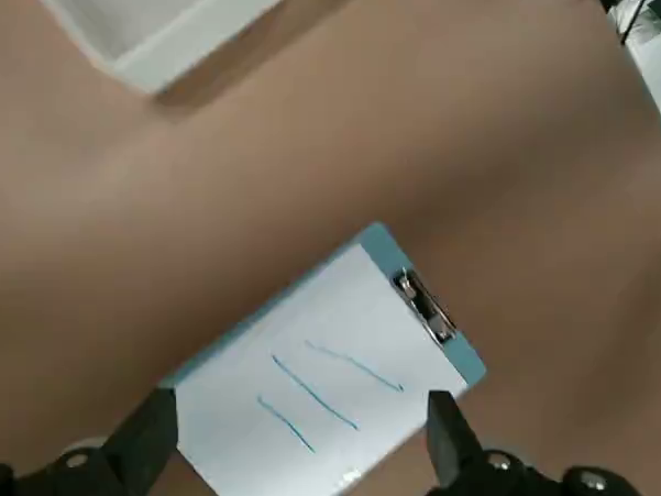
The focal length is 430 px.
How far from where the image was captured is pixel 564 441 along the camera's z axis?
0.506 m

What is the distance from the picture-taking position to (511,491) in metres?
0.085

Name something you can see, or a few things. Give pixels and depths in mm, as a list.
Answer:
- paper (316, 395): 474 mm

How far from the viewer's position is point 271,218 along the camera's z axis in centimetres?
46.9

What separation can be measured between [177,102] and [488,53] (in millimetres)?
354

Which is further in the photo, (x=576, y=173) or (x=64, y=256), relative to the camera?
(x=576, y=173)

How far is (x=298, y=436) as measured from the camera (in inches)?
18.59

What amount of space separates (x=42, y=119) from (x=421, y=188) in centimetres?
41.2

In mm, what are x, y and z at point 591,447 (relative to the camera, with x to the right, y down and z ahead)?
(316, 242, 509)

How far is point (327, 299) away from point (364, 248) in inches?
2.80

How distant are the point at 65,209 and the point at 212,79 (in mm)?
208

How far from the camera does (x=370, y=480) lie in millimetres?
483

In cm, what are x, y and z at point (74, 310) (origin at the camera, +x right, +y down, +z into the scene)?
(-27.3, 6.7, 44.8)

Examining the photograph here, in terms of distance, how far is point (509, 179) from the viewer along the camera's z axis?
0.496m

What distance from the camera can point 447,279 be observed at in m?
0.490

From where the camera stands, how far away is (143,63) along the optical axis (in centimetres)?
37.4

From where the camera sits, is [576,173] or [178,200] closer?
[178,200]
